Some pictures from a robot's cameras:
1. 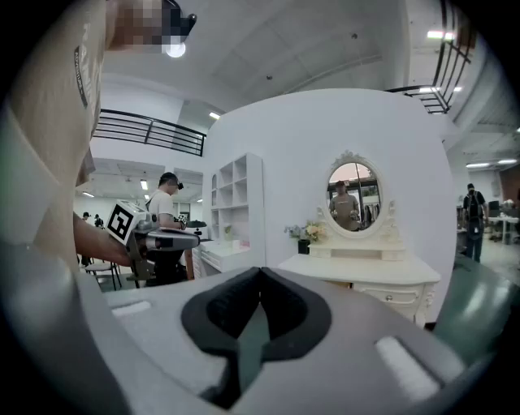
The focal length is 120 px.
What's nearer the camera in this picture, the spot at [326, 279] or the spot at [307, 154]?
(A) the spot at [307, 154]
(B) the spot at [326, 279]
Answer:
(B) the spot at [326, 279]
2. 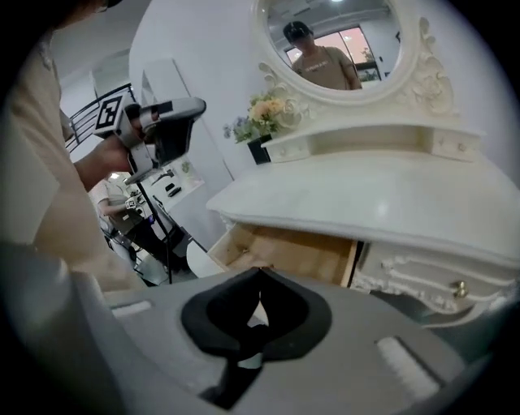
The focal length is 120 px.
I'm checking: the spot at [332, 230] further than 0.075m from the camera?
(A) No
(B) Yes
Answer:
(B) Yes
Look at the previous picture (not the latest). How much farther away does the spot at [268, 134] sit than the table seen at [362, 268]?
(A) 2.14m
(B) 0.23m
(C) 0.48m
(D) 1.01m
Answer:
(D) 1.01m
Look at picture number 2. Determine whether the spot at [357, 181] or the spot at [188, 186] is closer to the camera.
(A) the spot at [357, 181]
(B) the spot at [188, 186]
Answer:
(A) the spot at [357, 181]
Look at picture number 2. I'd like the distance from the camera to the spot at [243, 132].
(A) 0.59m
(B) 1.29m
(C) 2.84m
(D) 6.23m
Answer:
(A) 0.59m
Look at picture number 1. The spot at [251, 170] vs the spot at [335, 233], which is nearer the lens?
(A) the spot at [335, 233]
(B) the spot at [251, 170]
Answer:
(A) the spot at [335, 233]
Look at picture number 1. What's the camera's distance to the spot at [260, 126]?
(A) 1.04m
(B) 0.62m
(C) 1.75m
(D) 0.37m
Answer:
(C) 1.75m
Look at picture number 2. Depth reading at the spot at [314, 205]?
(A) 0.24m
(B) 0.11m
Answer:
(A) 0.24m
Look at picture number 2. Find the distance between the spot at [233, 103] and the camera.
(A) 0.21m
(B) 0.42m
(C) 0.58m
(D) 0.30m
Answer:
(C) 0.58m
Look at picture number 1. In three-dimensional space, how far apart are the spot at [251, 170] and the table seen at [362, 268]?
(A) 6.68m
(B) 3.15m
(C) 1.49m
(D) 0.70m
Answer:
(C) 1.49m
